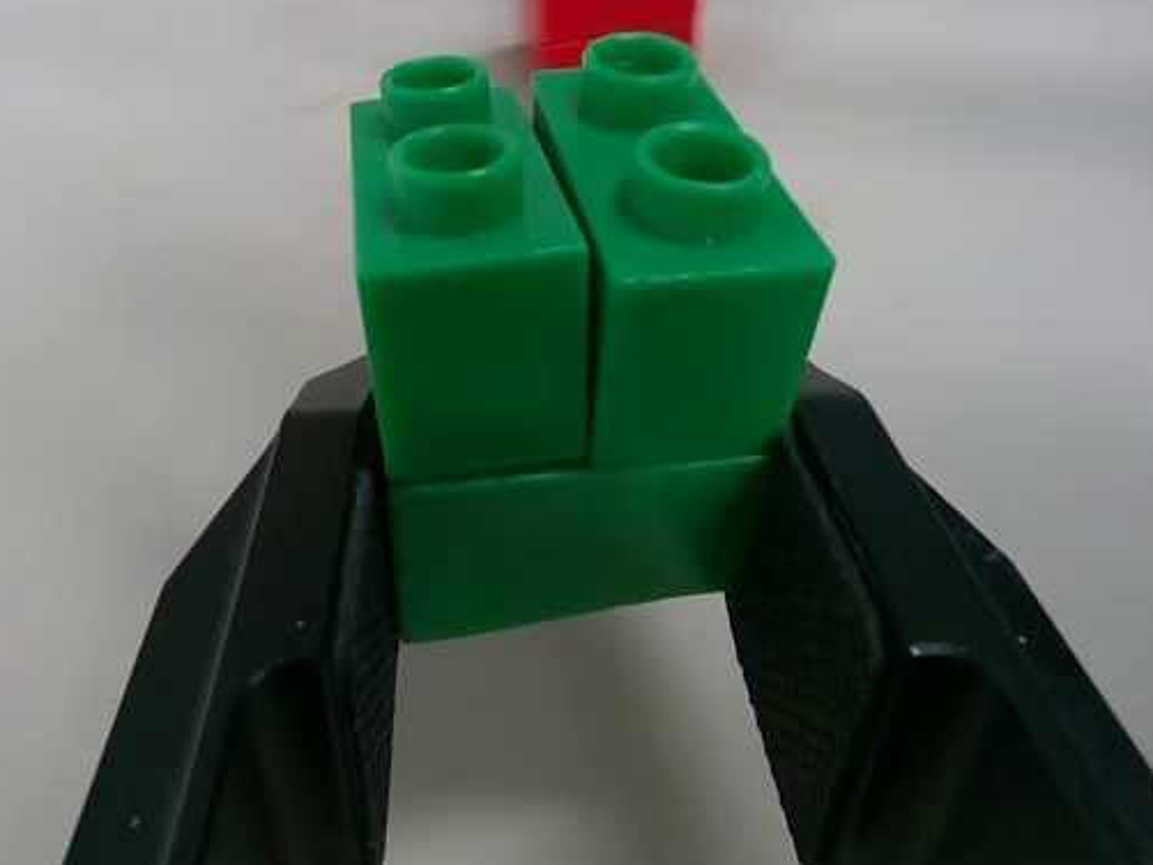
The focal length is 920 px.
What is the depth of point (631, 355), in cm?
6.9
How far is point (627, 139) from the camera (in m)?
0.082
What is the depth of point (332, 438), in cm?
7.6
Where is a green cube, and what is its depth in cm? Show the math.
Pixel: (470, 245)
Edges: (357, 277), (588, 251)
Span in the image = √((588 - 357)² + (277 - 251)²) = 232 px
True span ≈ 1.7 cm
Distance = focal length · true span / span in the image = 920 · 1.7 / 232 = 6.7 cm
